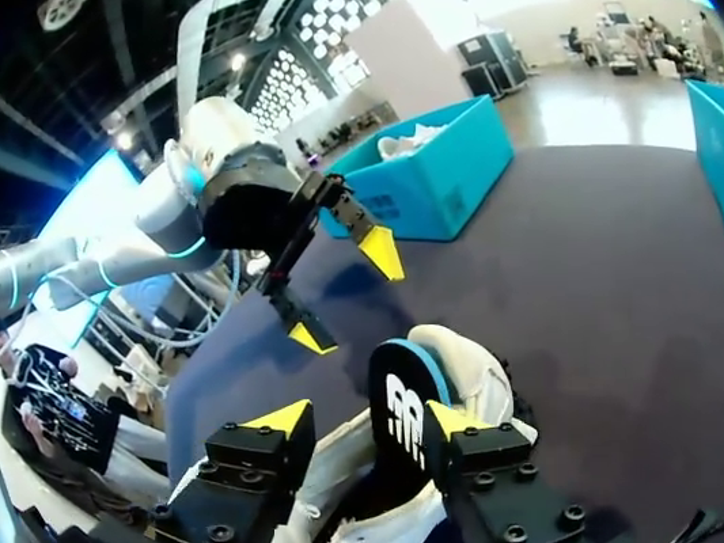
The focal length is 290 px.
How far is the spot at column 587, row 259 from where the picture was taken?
0.239 m
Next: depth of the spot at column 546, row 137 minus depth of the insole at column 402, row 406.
2.219 m
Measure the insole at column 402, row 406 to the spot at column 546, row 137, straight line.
3.318 m
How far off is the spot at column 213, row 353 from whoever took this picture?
0.621 m
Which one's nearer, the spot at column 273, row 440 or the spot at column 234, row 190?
The spot at column 273, row 440
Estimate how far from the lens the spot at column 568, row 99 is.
2.821 m
